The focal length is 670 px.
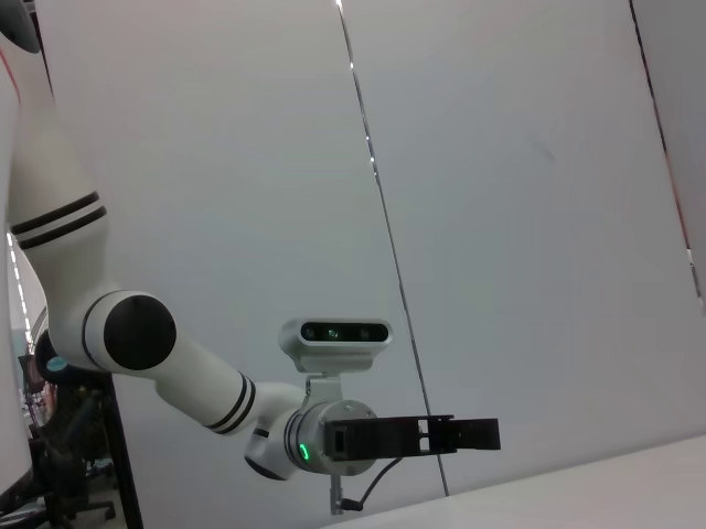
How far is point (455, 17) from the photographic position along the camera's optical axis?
0.94m

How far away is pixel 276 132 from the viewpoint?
906 millimetres

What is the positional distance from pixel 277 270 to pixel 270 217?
0.236ft

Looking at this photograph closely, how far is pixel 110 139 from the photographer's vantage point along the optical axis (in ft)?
2.89

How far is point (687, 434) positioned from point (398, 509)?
421 mm

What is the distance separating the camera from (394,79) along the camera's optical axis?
92.8cm

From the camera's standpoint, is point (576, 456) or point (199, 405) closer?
point (199, 405)

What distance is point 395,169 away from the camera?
922mm

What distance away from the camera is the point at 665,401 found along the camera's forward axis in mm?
945

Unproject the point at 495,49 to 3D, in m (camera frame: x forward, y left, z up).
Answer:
(0.943, -0.190, 0.305)

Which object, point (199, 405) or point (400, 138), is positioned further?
point (400, 138)

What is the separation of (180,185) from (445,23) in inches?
16.87

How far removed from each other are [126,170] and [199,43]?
0.642 ft

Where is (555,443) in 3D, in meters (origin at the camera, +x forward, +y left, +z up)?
(0.929, -0.269, -0.246)

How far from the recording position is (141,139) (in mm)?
885

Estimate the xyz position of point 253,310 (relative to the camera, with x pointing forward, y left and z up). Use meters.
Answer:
(0.890, 0.143, -0.059)

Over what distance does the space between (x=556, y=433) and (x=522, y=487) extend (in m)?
0.10

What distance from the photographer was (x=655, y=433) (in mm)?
942

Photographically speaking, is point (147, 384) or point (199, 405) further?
point (147, 384)

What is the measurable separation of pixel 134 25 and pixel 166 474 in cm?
58.8

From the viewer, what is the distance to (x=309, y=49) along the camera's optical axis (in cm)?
91.7
